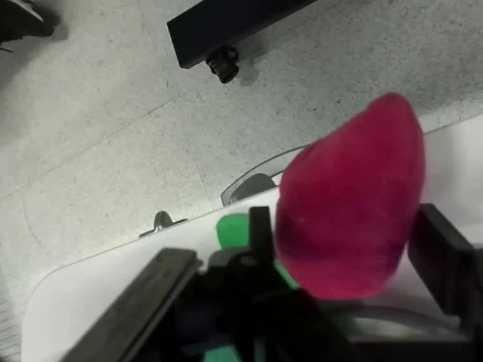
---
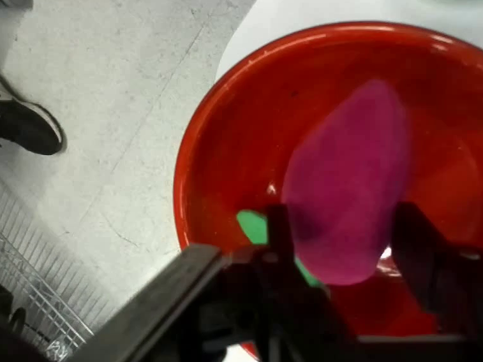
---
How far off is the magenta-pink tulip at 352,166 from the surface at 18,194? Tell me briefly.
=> That's roughly 108.3 cm.
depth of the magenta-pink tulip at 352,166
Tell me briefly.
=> Maybe 15.4 cm.
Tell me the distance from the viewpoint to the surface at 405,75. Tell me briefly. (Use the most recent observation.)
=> Maybe 16.8 cm.
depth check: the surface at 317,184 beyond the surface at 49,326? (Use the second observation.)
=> no
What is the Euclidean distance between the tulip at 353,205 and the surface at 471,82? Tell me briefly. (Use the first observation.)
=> Roughly 49.3 cm.
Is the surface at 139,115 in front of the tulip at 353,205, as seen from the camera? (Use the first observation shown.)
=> no
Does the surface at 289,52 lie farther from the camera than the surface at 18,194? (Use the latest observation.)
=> no
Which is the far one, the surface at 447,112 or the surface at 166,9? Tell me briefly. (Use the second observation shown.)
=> Farther: the surface at 166,9
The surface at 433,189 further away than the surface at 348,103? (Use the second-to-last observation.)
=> no
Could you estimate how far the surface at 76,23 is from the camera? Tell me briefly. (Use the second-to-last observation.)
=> Estimated at 87.7 cm.
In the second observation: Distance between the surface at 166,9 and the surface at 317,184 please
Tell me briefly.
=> Close to 67.5 cm.
